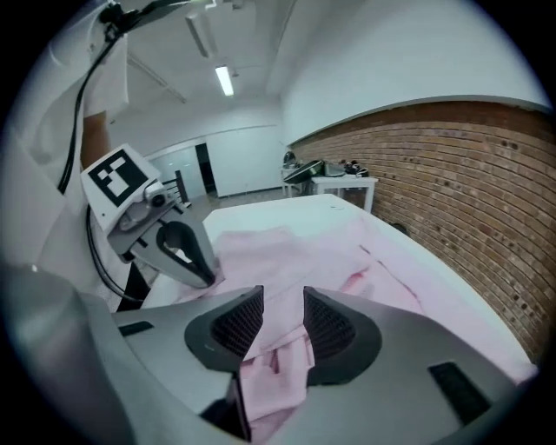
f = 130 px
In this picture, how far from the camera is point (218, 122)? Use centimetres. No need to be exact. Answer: 313 cm or so.
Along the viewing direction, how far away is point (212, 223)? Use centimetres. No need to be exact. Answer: About 48 cm.
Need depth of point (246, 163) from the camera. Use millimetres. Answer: Its depth is about 3861 mm.
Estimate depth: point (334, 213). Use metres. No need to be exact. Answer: About 0.43 m.
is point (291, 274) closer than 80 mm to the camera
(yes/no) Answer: No
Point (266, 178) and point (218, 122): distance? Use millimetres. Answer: Looks like 2306 mm.
